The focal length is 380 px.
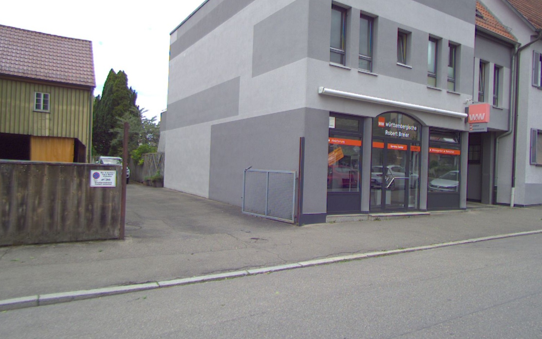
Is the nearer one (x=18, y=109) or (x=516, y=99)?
(x=516, y=99)

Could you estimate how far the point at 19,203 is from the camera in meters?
6.35

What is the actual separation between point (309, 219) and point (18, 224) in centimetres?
643

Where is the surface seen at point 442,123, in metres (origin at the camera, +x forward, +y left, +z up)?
(12.99, -5.81, 1.51)

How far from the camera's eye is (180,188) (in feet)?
56.7

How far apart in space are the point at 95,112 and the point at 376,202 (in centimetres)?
2445

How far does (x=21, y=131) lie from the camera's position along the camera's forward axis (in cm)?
2169

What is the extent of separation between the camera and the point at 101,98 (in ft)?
95.9

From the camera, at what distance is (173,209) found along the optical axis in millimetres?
11137

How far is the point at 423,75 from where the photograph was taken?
40.7 feet

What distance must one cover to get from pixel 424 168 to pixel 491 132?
248 inches

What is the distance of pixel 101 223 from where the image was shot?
23.2ft

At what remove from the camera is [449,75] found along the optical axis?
13443 mm

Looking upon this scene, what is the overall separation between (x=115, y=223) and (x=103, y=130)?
82.0ft

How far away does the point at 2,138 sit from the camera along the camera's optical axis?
27356 mm

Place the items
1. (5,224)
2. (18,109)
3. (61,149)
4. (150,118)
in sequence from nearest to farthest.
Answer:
1. (5,224)
2. (18,109)
3. (61,149)
4. (150,118)

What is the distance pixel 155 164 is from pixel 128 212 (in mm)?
11534

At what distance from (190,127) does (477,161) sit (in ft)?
42.6

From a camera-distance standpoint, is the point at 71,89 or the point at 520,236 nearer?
the point at 520,236

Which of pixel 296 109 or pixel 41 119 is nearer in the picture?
pixel 296 109

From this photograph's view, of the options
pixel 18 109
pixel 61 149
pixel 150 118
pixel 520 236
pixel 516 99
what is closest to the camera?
pixel 520 236

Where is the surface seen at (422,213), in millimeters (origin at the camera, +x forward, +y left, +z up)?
(12071, -4756, -1319)

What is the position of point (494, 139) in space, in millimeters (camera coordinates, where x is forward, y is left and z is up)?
(16633, -9646, 1261)
